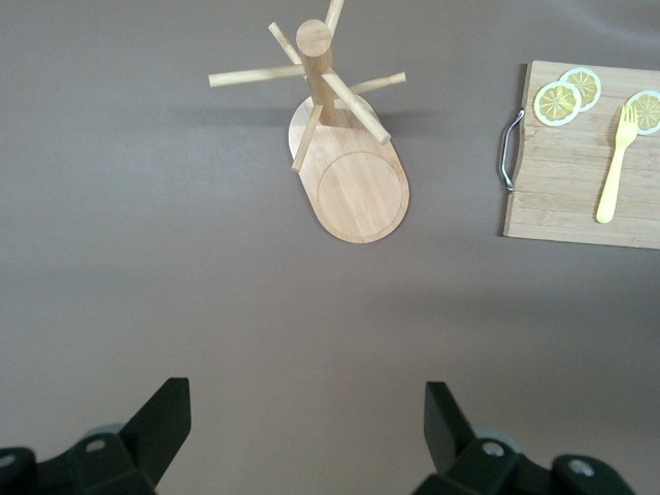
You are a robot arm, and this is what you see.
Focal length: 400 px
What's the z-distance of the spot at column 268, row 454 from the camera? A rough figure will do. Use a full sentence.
Measured from the camera, the spot at column 268, row 454 is 630 mm away.
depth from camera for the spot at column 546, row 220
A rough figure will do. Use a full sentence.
Looking through the camera, the spot at column 546, row 220 is about 560 mm away.
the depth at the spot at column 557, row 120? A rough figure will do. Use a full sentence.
In camera coordinates, the spot at column 557, row 120 has a depth of 537 mm.
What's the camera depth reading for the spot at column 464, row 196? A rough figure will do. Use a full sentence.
From the lens, the spot at column 464, row 196 is about 571 mm away.
